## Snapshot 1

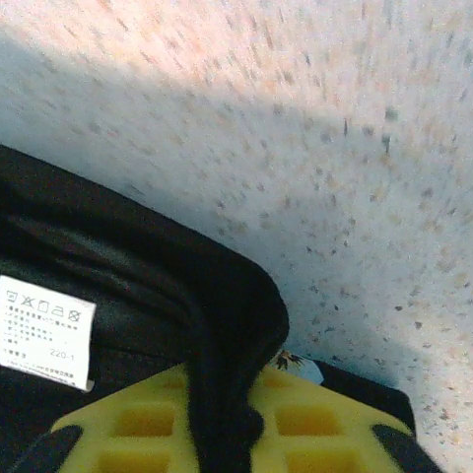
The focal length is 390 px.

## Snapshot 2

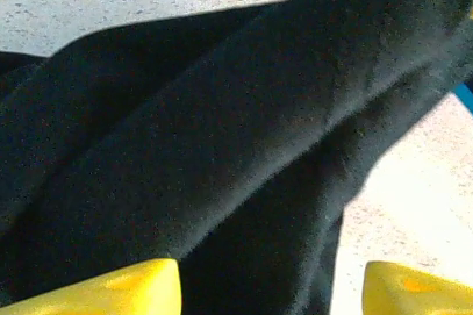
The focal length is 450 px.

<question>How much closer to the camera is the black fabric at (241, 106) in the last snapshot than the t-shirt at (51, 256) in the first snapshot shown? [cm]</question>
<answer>4.3cm</answer>
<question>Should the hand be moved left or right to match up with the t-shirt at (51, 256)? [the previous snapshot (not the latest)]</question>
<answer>Left</answer>
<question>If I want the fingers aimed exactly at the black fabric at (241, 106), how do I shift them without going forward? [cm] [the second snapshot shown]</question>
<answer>Left 0.7cm / up 3.2cm</answer>
